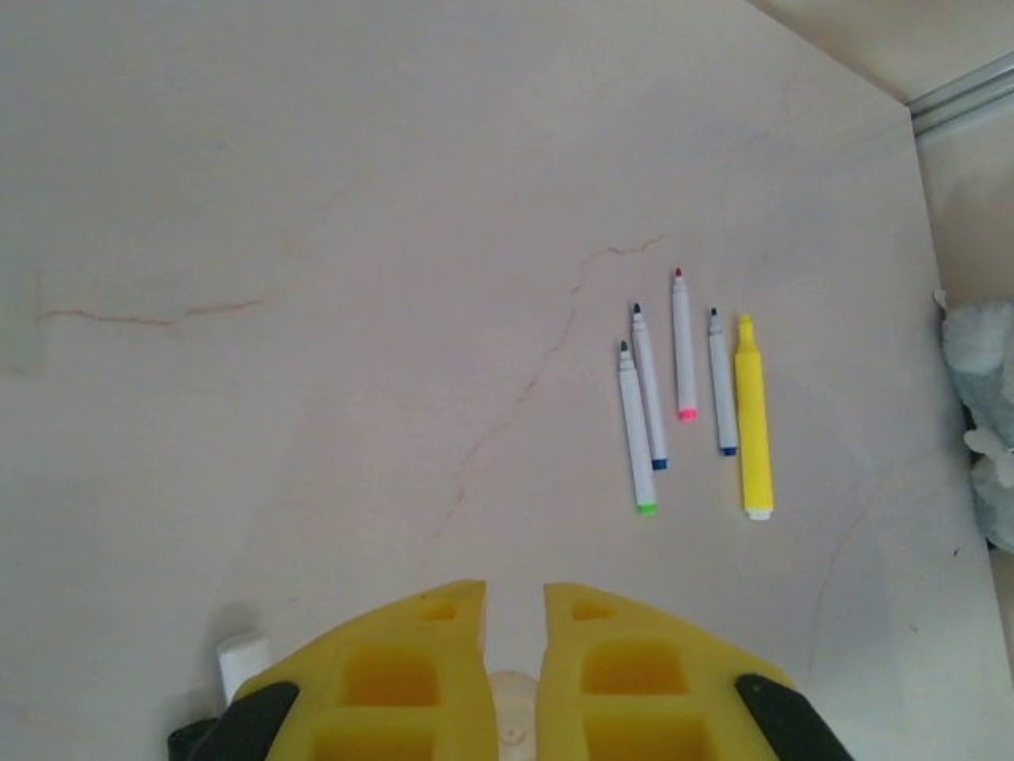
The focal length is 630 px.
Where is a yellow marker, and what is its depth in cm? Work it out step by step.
Location: (754, 451)
Edges: (746, 316), (759, 518)
Span in the image = √((759 - 746)² + (518 - 316)²) = 202 px
Physical span ≈ 12.1 cm
Distance = focal length · physical span / span in the image = 630 · 12.1 / 202 = 37.7 cm
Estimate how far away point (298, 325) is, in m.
0.229
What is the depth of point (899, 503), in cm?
47.3
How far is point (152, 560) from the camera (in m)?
0.190
